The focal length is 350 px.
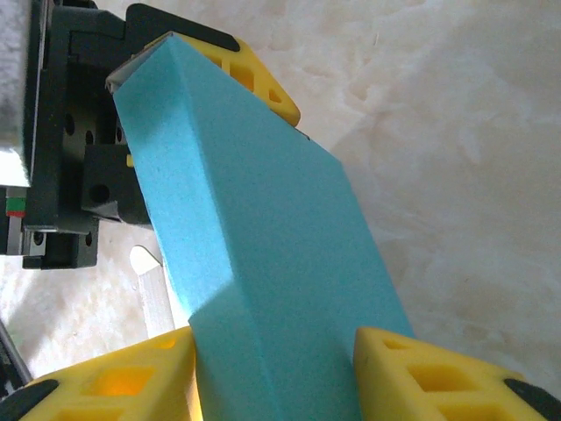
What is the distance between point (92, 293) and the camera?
1.078 ft

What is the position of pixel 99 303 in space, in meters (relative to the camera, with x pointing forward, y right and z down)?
(0.320, -0.170, 0.084)

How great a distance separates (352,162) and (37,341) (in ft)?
1.32

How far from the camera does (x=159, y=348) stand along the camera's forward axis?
0.253ft

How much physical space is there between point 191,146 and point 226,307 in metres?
0.04

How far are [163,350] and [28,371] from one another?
0.43 meters

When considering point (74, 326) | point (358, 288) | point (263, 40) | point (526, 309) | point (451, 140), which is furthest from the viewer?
point (74, 326)

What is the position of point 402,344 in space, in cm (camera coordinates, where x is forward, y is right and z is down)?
(7.9, 2.8, 3.0)

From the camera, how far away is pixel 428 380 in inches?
2.83

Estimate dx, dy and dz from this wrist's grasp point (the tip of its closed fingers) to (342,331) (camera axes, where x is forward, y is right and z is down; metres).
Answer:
(0.002, 0.016, -0.003)

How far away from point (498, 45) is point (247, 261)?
16.7cm

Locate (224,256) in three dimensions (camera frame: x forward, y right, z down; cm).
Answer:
(7.0, -1.1, 0.9)

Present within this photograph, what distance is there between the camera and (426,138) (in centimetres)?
17.5

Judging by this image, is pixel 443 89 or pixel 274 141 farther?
pixel 443 89

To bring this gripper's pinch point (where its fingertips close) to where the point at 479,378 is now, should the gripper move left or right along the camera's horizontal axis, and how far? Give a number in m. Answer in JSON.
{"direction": "right", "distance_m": 0.037}

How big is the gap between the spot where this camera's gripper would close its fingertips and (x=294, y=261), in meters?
0.02

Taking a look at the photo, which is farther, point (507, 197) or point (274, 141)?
point (507, 197)

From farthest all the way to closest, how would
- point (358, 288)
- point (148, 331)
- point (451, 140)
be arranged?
point (148, 331) → point (451, 140) → point (358, 288)

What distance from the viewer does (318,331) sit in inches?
3.32

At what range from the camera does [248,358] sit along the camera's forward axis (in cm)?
6.7

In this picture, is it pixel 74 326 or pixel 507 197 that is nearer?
pixel 507 197

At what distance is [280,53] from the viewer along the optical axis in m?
0.23

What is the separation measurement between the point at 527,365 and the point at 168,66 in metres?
0.17

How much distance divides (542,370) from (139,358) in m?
0.16

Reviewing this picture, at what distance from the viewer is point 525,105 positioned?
152 millimetres

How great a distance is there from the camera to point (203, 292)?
73 millimetres

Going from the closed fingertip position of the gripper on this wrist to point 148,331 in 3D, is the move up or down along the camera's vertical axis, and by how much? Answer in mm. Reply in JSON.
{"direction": "down", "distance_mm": 59}
